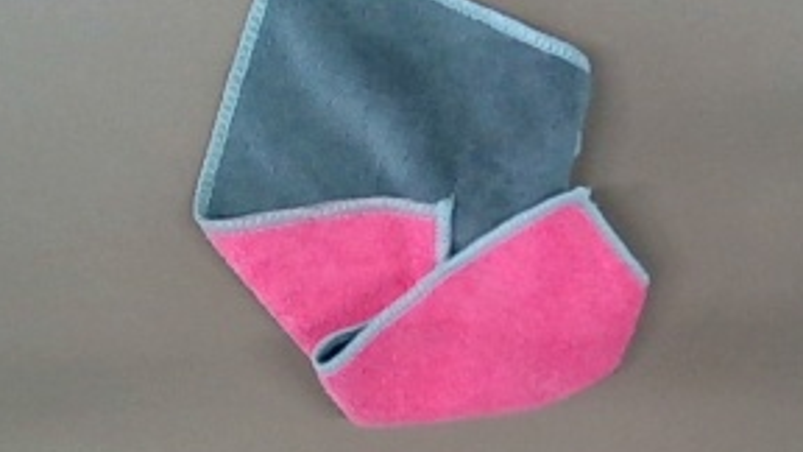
The physical width of the towel comes out to nineteen centimetres.
